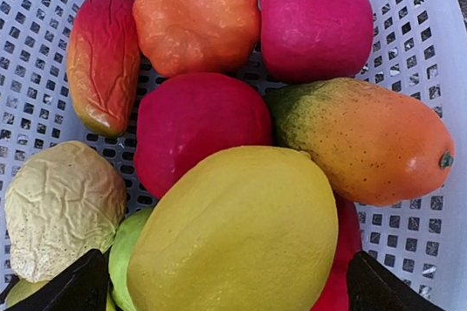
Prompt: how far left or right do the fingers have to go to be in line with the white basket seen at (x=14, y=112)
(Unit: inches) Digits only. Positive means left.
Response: 5.2

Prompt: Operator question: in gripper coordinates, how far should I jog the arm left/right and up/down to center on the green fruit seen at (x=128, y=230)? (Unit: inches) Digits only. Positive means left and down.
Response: (1.9, 0.8)

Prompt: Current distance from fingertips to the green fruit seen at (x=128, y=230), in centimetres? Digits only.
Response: 6.5

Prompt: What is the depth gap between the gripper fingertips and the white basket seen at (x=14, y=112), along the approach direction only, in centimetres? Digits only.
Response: 7.7

